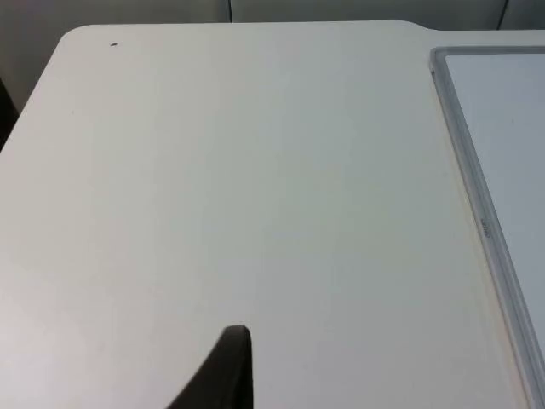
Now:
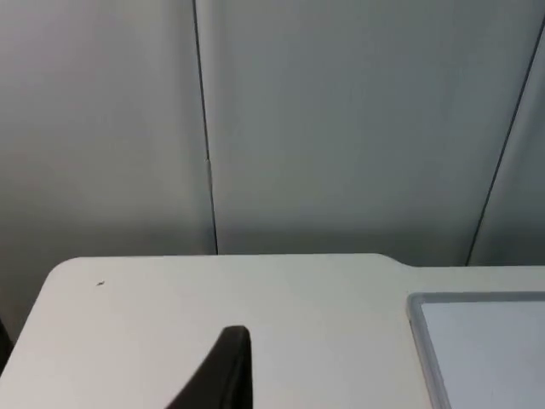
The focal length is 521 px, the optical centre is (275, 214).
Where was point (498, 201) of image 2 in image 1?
out of view
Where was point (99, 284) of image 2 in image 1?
[113, 44]
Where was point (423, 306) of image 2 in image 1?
[447, 58]
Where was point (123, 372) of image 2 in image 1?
[140, 113]
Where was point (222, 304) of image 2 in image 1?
[238, 62]
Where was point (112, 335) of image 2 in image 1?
[128, 85]
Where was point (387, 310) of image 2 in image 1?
[408, 64]
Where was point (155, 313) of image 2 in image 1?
[170, 69]
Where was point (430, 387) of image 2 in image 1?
[449, 120]
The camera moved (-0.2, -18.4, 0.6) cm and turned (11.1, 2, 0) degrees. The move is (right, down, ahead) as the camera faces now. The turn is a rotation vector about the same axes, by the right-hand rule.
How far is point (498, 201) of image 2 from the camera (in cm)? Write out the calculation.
Same point in image 1: out of view, so can't triangulate
Depth ≈ 75.4 cm
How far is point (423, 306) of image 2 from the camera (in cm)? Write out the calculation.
Same point in image 1: (447, 58)
Lens distortion: small
Without the rotation = (447, 58) rotated by (-11.1, -2, 0) degrees = (421, 164)
Disparity in y = 164 − 306 = -142 px
Pixels from centre = 164 − 214 = -50 px
Depth = (focal length × move down − pixels from centre × move ahead) ÷ disparity = (521 × (-18.4) − (-50) × 0.6) ÷ (-142) = (-9586.4 − (-30)) ÷ (-142) = -9556.4 ÷ (-142) = 67.3 cm
